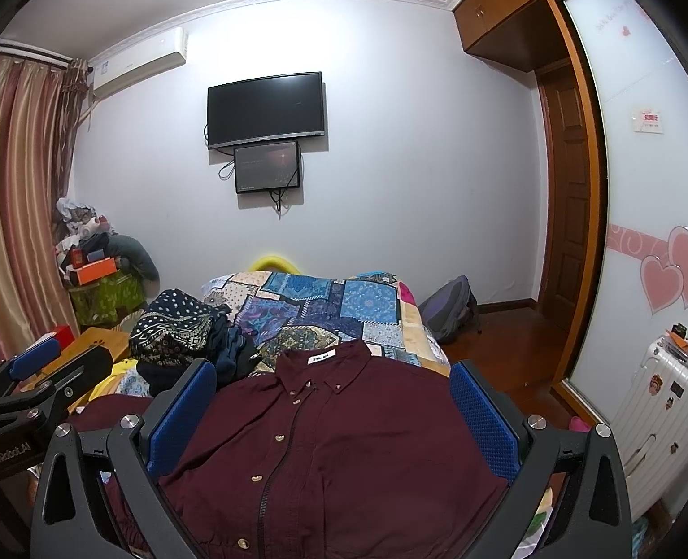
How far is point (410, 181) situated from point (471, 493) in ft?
5.619

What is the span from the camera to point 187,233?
1.603 metres

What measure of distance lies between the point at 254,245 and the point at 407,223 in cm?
100.3

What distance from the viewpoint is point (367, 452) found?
280mm

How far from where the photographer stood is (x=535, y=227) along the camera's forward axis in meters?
1.840

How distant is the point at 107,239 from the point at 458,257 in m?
2.361

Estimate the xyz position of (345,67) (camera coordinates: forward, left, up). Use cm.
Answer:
(139.2, -3.2, 136.9)

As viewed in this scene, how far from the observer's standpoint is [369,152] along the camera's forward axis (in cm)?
158.2

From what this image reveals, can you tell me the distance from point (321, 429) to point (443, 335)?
1401mm

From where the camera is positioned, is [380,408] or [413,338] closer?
[380,408]

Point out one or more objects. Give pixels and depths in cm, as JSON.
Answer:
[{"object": "grey backpack", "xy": [450, 315], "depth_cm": 158.9}]

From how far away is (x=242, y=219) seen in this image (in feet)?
5.332

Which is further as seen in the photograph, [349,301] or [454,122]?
[454,122]

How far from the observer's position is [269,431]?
34.2cm

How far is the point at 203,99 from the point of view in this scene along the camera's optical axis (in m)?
1.357

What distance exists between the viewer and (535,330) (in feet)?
5.417

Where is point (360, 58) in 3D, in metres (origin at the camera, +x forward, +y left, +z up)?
(1.381, -0.134, 1.445)

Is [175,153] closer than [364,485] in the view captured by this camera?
No
